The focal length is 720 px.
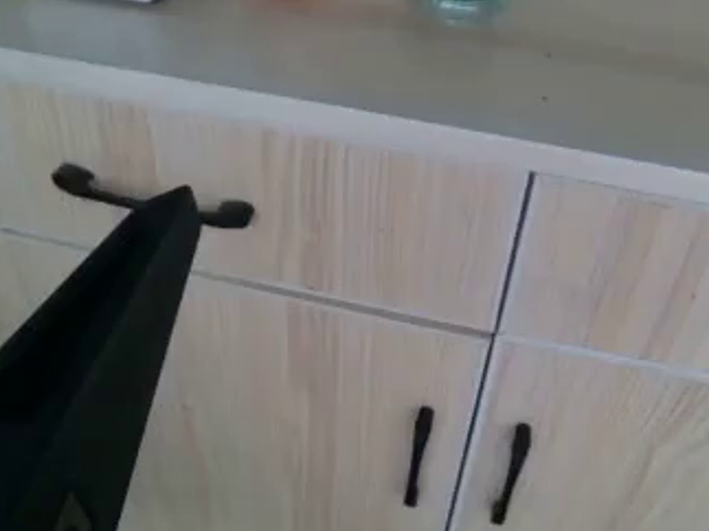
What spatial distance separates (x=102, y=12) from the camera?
44.7 centimetres

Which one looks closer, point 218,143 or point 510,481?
point 218,143

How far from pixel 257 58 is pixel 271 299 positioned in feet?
0.543

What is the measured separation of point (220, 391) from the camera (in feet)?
2.005

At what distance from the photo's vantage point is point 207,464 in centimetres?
72.1

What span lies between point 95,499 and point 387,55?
36.7 centimetres

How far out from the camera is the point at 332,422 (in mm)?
595

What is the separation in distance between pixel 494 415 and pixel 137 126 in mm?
317

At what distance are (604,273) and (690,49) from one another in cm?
16.4

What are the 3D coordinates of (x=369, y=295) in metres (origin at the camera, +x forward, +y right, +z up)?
(0.464, 0.011, -0.019)

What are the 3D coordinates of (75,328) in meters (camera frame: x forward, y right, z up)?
(0.092, -0.034, -0.008)

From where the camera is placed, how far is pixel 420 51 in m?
0.420

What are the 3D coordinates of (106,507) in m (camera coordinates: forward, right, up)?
(0.090, -0.029, -0.029)

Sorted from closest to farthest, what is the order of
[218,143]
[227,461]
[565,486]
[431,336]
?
[218,143]
[431,336]
[565,486]
[227,461]

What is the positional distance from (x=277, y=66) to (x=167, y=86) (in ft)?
0.198

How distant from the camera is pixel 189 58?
409 millimetres

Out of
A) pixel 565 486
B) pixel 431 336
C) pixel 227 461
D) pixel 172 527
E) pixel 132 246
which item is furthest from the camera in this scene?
pixel 172 527

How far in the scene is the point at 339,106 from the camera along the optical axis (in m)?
0.375

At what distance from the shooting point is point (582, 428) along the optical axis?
509mm

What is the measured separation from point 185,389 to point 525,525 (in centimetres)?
32.3

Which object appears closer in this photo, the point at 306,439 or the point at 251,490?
the point at 306,439

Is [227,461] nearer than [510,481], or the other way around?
[510,481]

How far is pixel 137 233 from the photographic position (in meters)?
0.109
